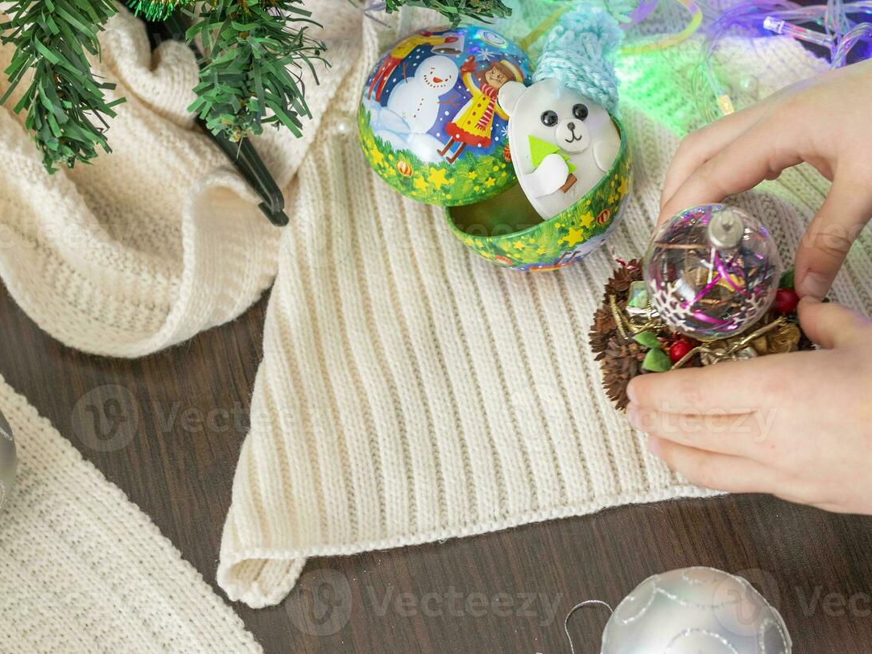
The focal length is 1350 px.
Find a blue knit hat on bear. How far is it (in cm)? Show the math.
Location: (583, 54)
Endpoints: (575, 7), (605, 109)
Size in the image = √((605 − 575)² + (109 − 7)²) = 106 px
Real size ≈ 4.6 cm
Distance = focal length × real size ÷ size in the image = 1350 × 4.6 ÷ 106 = 58.6 cm
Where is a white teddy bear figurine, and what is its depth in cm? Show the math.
Location: (557, 143)
Endpoints: (537, 81), (576, 201)
Size in the image = √((576 − 537)² + (201 − 81)²) = 126 px
Real size ≈ 5.2 cm
Distance = focal length × real size ÷ size in the image = 1350 × 5.2 ÷ 126 = 55.7 cm
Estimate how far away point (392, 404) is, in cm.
60.2
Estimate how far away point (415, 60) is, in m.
0.571
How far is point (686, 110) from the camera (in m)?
0.652
